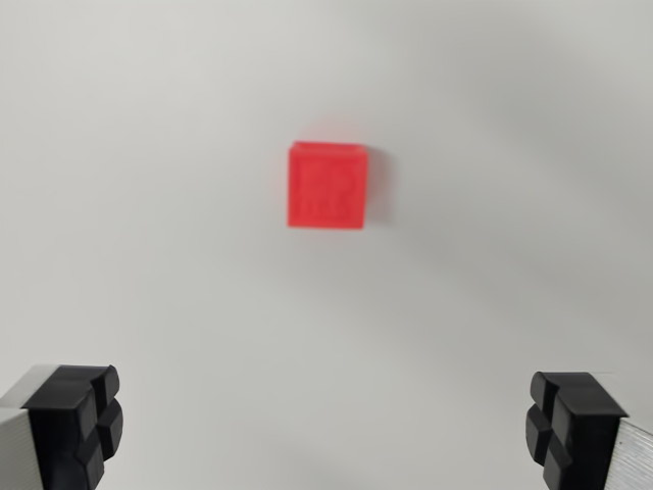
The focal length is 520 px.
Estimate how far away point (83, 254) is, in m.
0.426
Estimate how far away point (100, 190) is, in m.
0.411
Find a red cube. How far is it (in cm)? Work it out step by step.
Pixel: (328, 170)
Endpoints: (289, 183), (365, 187)
Size in the image = √((365 − 289)² + (187 − 183)²) = 76 px
Real size ≈ 5.3 cm
Depth = focal length × real size / size in the image = 520 × 5.3 / 76 = 36.3 cm
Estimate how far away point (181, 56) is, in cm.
38.3
